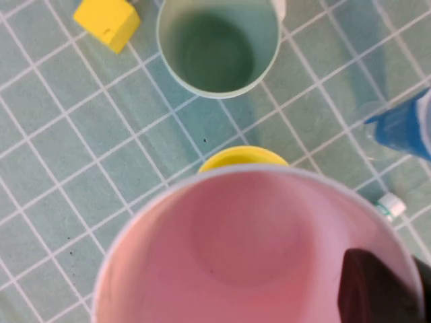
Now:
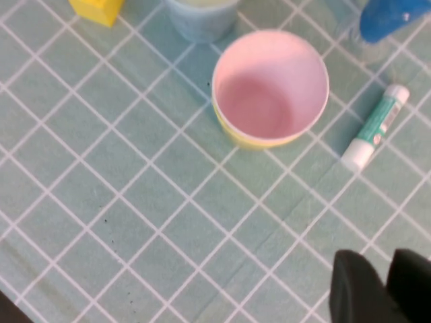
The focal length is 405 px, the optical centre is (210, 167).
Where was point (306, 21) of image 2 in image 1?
[324, 97]
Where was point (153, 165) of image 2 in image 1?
[129, 210]
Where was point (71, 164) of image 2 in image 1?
[49, 189]
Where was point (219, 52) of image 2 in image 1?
[225, 109]
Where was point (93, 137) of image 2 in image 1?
[76, 167]
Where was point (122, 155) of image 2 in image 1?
[101, 192]
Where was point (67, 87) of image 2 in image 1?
[60, 108]
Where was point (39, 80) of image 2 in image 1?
[33, 94]
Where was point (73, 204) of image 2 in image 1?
[43, 228]
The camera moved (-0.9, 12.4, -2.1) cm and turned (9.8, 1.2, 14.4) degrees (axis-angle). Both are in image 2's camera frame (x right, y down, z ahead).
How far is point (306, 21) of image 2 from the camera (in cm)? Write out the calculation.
Same point in image 1: (324, 97)
Lens distortion: small
Without the rotation = (324, 97) rotated by (-9.8, -1.2, -14.4) degrees = (301, 142)
Parallax in y = 142 − 21 = 121 px
Pixels from centre = 142 − 167 = -25 px
Depth = (focal length × move down − pixels from centre × move ahead) / parallax = (405 × 12.4 − (-25) × (-2.1)) / 121 = (5022 − 52.5) / 121 = 4969.5 / 121 = 41.1 cm
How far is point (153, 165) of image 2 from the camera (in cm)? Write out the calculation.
Same point in image 1: (129, 210)
Lens distortion: small
Without the rotation = (129, 210) rotated by (-9.8, -1.2, -14.4) degrees = (140, 303)
Parallax in y = 303 − 165 = 138 px
Pixels from centre = 303 − 167 = 136 px
Depth = (focal length × move down − pixels from centre × move ahead) / parallax = (405 × 12.4 − 136 × (-2.1)) / 138 = (5022 − (-285.6)) / 138 = 5307.6 / 138 = 38.5 cm
